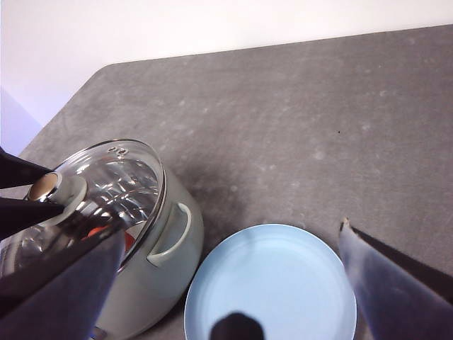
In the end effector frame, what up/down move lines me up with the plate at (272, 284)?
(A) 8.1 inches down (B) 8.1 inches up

(A)

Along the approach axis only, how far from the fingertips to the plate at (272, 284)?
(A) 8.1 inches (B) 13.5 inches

(A)

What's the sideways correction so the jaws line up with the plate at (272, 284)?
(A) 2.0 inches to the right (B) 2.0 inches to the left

(A)

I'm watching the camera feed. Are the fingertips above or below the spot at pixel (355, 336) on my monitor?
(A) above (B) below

(A)

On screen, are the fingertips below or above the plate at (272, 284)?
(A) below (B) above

(B)

